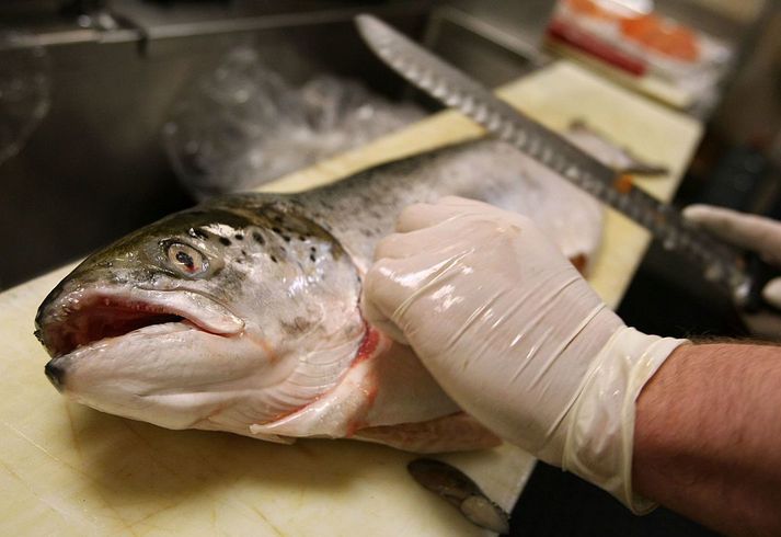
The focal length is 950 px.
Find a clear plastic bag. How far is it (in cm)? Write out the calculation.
Position in the image: (268, 125)
Edge pixels: (165, 138), (417, 110)
Apparent size = sqrt((417 - 165)^2 + (138 - 110)^2) = 254 px
True size: about 21.3 cm
Distance from the camera = focal length * true size / apparent size = 950 * 21.3 / 254 = 79.7 cm
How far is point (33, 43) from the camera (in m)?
0.627
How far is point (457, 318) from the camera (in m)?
0.435
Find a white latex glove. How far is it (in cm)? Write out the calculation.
Position in the image: (516, 335)
Edge pixels: (398, 224), (652, 504)
Apparent size = sqrt((652 - 398)^2 + (504 - 224)^2) = 378 px
True size: about 17.5 cm
Distance from the camera = focal length * true size / apparent size = 950 * 17.5 / 378 = 44.0 cm
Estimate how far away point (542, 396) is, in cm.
42.8
